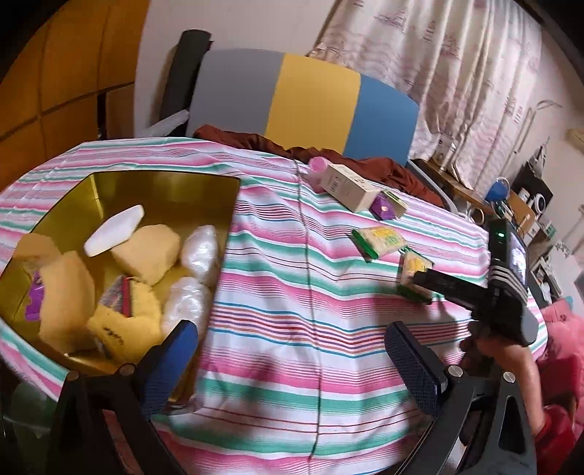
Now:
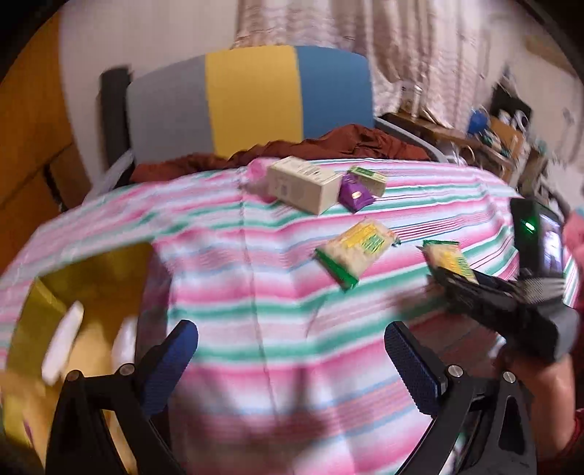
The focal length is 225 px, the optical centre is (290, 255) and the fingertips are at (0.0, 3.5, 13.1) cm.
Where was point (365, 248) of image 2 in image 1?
[385, 241]
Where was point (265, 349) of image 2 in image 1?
[311, 278]
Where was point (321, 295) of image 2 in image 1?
[351, 260]
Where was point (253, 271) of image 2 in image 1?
[307, 229]
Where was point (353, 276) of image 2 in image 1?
[376, 253]
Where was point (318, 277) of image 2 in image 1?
[350, 249]
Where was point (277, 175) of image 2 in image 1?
[334, 174]
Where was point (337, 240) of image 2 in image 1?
[368, 229]
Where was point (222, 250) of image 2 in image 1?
[284, 209]
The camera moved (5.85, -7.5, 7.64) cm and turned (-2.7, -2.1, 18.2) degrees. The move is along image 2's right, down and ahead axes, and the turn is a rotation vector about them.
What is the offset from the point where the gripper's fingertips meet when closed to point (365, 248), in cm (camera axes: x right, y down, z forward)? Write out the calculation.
Same point in image 1: (385, 241)
Lens distortion: too large to triangulate
Depth by eye ≈ 23.6 cm
Right of the camera ≈ 8.2 cm
Down from the camera ≈ -0.7 cm
Offset = (right, down, depth) − fingertips = (8.2, -0.7, 23.6) − (0.0, 3.5, 13.1) = (8.2, -4.2, 10.5) cm
Would closing now pinch that exact spot? no
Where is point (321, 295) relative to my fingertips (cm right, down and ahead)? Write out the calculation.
Same point in image 1: (351, 260)
Lens distortion: small
Without the rotation = (351, 260) rotated by (2.7, 2.1, -18.2) degrees = (357, 229)
Disparity in y = 229 − 295 = -66 px
Pixels from centre = 229 − 255 = -26 px
Depth = (focal length × move down − pixels from centre × move ahead) ÷ disparity = (225 × (-7.5) − (-26) × 7.64) ÷ (-66) = (-1687.5 − (-198.64)) ÷ (-66) = -1488.86 ÷ (-66) = 22.6 cm
Right of the camera = (x − centre x) × depth ÷ focal length = (321 − 290) × 22.6 ÷ 225 = 3.1 cm
Down from the camera = (y − centre y) × depth ÷ focal length = (295 − 255) × 22.6 ÷ 225 = 4.0 cm
Offset = (right, down, depth) − fingertips = (3.1, 4.0, 22.6) − (0.0, 3.5, 13.1) = (3.1, 0.5, 9.5) cm
Would closing now pinch that exact spot? no
